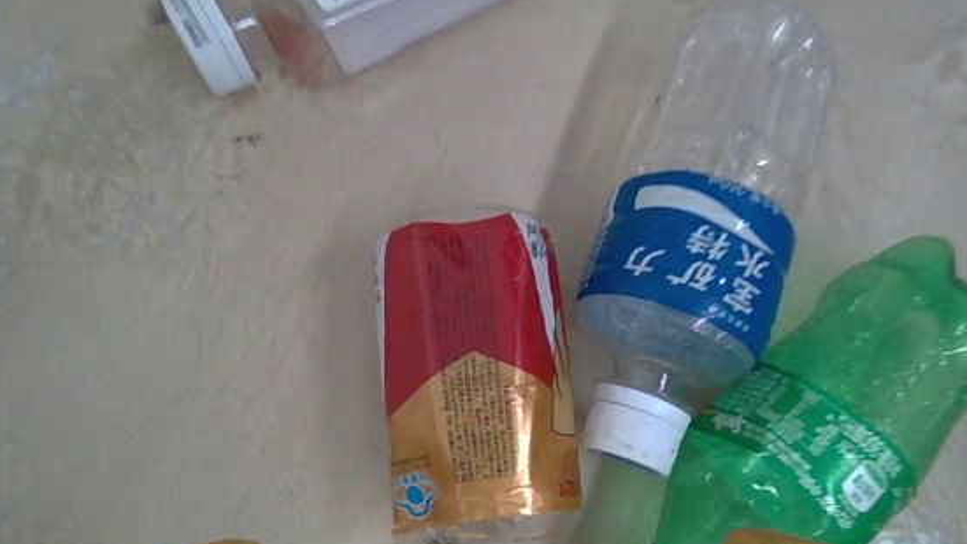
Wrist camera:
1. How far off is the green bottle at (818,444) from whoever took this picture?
about 19.1 centimeters
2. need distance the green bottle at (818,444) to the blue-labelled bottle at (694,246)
about 6.6 centimeters
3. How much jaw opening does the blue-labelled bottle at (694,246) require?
about 5.8 centimeters
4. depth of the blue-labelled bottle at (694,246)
about 20.1 centimeters
